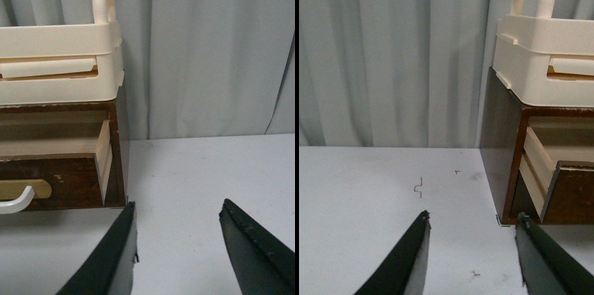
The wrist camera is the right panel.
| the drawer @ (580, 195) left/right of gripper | right |
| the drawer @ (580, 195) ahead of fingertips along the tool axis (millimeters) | 139 |
